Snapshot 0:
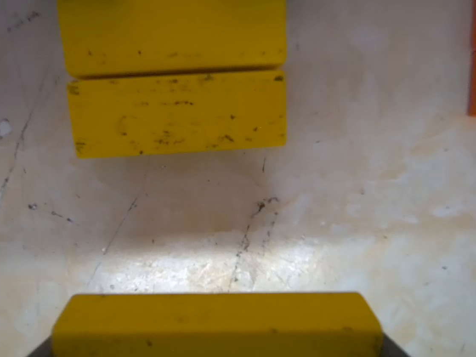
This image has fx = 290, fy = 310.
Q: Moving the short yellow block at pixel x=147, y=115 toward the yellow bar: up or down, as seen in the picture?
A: up
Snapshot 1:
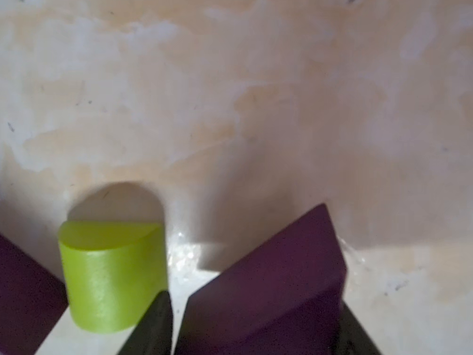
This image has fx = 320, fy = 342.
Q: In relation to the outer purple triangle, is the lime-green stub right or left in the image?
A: left
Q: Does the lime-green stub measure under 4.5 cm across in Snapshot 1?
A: yes
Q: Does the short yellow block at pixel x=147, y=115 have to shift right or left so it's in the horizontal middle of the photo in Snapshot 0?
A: right
